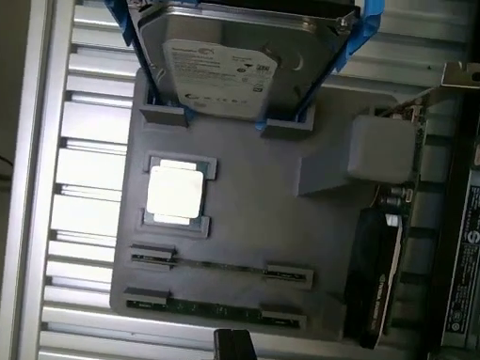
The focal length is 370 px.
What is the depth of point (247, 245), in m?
0.304
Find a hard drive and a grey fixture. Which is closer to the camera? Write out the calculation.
Hard drive: pixel (232, 56), depth ≈ 19.1 cm
Grey fixture: pixel (280, 220), depth ≈ 30.3 cm
Comparison: 19.1 < 30.3
Closer: hard drive
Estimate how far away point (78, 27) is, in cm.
30.9
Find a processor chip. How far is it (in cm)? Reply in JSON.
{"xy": [176, 194], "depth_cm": 29.0}
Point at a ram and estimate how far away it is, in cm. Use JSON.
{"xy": [209, 311], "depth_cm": 30.6}
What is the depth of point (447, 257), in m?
0.296
